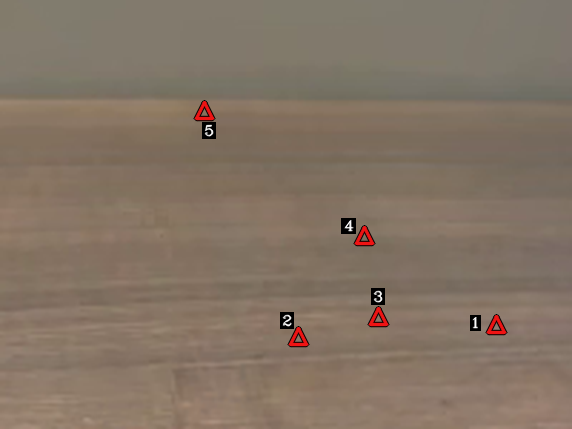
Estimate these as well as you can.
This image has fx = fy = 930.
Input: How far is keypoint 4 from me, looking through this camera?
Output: I'd say 50.6 centimetres.
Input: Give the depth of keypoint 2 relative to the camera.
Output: 42.1 centimetres from the camera.
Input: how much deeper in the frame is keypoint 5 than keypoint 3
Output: It's 17.6 centimetres farther away.
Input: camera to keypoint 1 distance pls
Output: Maybe 45.3 centimetres.
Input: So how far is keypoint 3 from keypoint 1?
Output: It's about 5.3 centimetres.
